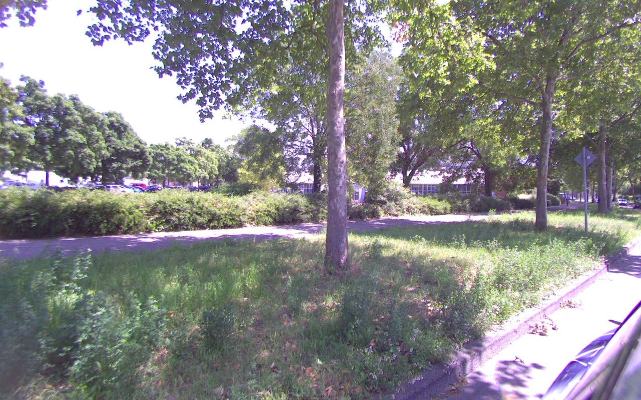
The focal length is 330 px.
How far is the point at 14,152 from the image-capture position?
23.8 m

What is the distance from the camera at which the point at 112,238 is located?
9146mm

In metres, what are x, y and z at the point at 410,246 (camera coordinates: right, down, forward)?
(2.30, 1.19, 8.12)

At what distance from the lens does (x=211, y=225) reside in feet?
39.1

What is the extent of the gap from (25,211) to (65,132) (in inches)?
910

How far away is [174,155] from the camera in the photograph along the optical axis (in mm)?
52875

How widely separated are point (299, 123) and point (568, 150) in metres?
44.2

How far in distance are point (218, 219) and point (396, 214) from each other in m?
11.1

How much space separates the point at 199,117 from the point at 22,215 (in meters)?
5.82

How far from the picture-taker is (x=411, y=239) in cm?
966

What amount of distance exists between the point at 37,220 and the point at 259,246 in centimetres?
625

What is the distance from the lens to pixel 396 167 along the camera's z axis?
109ft

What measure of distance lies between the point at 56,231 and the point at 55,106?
25040 mm

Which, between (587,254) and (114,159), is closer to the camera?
(587,254)

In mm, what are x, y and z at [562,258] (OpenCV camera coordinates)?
(4894, 1191, 6591)

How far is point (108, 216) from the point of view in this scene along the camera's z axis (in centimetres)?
1007

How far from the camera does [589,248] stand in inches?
291

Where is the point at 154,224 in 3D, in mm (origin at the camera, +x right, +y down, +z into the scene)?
(-5161, 877, 10580)

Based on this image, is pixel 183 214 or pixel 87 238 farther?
pixel 183 214

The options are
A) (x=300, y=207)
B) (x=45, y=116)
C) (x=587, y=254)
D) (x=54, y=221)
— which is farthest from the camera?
(x=45, y=116)

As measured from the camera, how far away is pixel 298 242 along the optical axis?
8715mm

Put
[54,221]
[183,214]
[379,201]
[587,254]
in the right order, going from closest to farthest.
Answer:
[587,254], [54,221], [183,214], [379,201]

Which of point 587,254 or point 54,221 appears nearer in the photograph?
point 587,254
